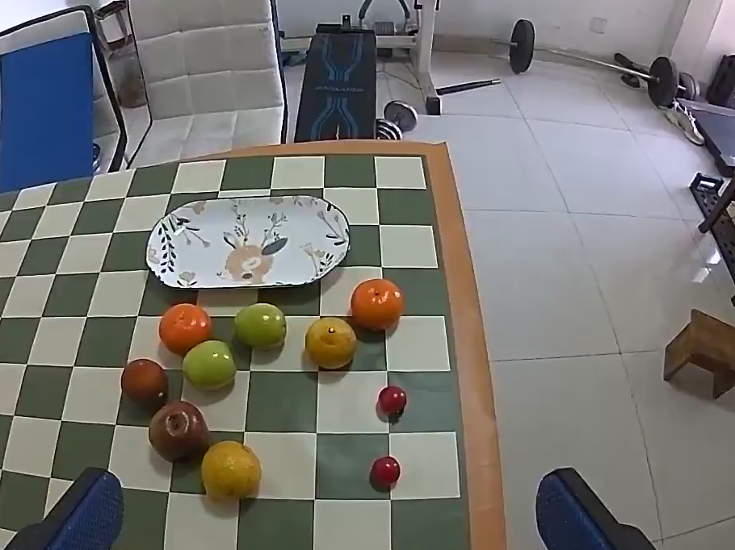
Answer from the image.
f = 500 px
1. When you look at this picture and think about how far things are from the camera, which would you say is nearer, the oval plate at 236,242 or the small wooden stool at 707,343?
The oval plate.
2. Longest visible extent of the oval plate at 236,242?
28 cm.
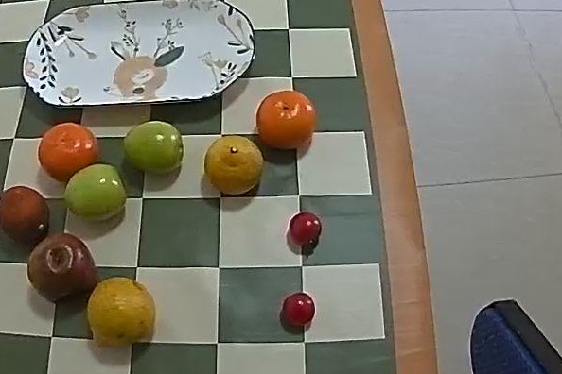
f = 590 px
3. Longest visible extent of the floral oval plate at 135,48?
28 cm.
